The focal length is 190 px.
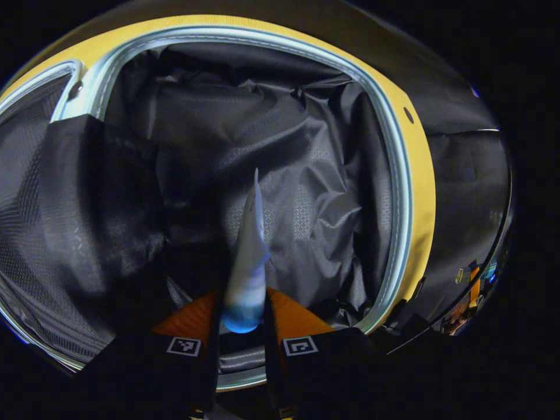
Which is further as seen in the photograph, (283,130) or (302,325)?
(283,130)

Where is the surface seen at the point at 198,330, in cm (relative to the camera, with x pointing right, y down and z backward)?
(-4.0, 7.3, -7.1)

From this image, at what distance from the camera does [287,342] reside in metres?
0.064

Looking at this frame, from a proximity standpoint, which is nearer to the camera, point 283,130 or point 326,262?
point 283,130

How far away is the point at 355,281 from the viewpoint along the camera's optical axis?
0.666ft

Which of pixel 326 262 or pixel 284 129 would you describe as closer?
pixel 284 129

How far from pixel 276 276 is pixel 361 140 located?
18.0 cm

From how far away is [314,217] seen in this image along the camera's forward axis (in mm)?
180

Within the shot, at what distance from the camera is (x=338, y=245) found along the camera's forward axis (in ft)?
0.659

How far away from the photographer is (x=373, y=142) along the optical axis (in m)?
0.164

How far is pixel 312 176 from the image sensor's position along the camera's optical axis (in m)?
0.174

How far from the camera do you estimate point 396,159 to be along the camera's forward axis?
0.153m

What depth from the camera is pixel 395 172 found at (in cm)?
15.7

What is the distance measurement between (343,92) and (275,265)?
0.219 metres

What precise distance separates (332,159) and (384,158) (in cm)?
5.7

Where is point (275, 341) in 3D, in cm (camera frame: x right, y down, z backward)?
(0.2, 7.2, -6.9)

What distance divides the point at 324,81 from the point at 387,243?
0.201 m
